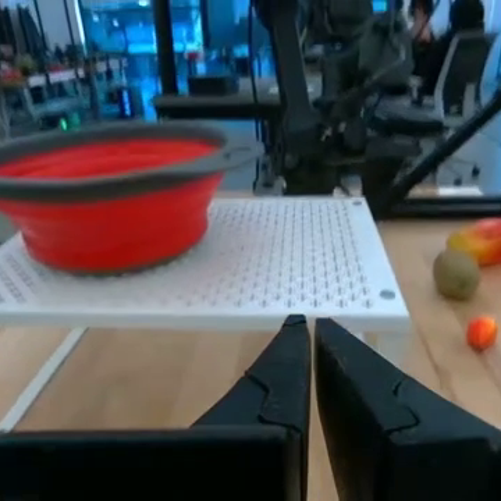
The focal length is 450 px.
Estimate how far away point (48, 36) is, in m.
4.124
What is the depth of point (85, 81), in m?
4.324
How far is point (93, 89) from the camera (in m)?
4.355
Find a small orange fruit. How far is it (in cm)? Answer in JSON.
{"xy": [482, 326], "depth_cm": 44.0}
